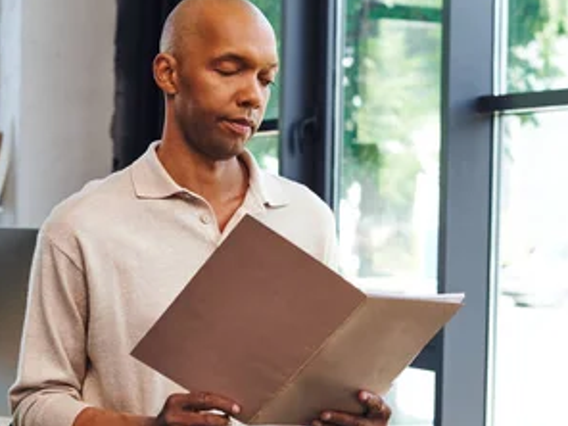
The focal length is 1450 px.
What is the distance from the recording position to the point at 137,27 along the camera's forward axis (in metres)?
5.03

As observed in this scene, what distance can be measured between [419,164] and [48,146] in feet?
5.93

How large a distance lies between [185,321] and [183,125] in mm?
362

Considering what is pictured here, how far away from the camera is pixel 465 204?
3.53m

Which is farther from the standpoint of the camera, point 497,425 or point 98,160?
point 98,160

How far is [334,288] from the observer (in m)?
1.60

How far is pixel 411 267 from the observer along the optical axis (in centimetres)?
382

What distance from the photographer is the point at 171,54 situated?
1.92 meters

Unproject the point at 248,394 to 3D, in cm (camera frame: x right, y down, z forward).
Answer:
(-4, 21, 171)

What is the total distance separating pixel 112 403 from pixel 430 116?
202cm

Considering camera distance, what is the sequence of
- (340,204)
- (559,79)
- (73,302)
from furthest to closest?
(340,204), (559,79), (73,302)

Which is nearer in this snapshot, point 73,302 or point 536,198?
point 73,302

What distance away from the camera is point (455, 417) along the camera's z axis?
3.52 meters

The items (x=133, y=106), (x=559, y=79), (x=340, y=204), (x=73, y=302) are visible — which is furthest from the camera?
(x=133, y=106)

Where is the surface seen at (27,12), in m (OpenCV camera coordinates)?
(-0.91, -0.71, 5.14)

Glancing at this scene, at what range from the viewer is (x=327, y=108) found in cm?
417

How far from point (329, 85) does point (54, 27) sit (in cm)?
141

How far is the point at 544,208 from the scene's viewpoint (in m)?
3.41

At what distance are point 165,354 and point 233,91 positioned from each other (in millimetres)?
378

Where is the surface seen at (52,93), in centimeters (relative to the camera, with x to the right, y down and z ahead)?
(-82, -43, 517)

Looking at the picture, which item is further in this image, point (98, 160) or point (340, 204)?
point (98, 160)

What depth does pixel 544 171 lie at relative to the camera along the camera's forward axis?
135 inches

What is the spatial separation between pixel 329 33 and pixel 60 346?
2.45m
